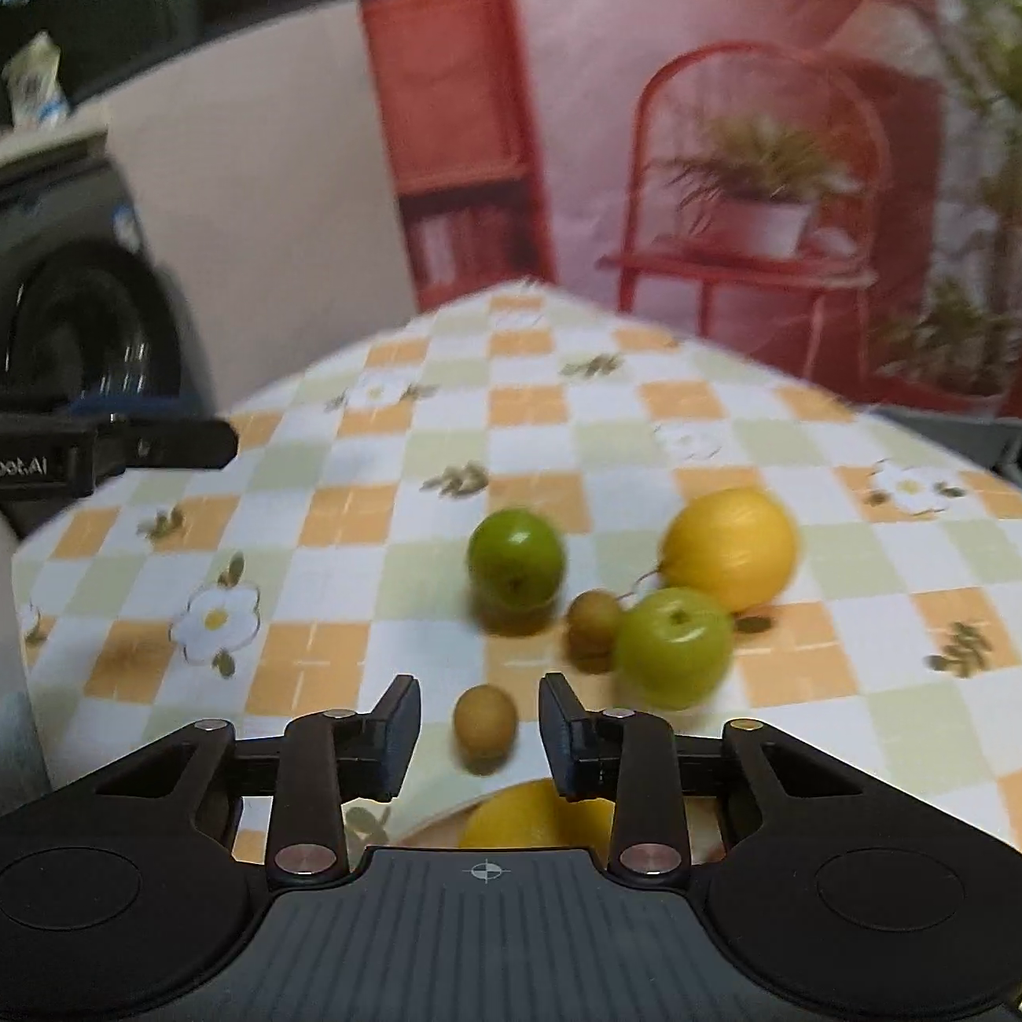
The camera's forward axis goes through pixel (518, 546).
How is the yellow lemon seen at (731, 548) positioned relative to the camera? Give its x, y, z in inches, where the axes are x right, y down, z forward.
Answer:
(4.0, 0.0, 8.8)
